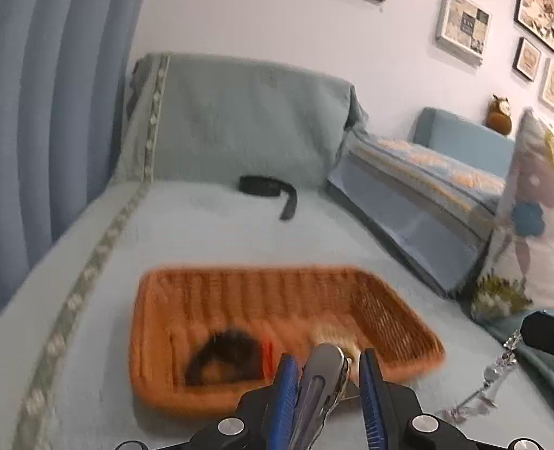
Prompt: Depth check: which is nearer the camera, the point at 283,142 or the point at 500,305?
Response: the point at 500,305

Prompt: Relative to the camera, is the point at 350,168 nearer than the point at 121,247? (Y/N)
Response: N

Prompt: What is the distance between the camera and the point at 450,134? (in millimetres)
Response: approx. 1345 mm

Prompt: What is the distance between the point at 515,380 and the point at 350,168, measured point to point? (in millimetres)
Response: approx. 872 mm

Prompt: How far is the point at 450,134 located from the point at 121,247? (in millimetres)
Response: approx. 1391 mm

Prompt: What distance is the point at 515,380 from the camera at? (in millimetres)
Response: approx. 347 mm

Prompt: How far are the point at 298,401 and the point at 500,305 from each other? (in millimetres)
Response: approx. 505 mm

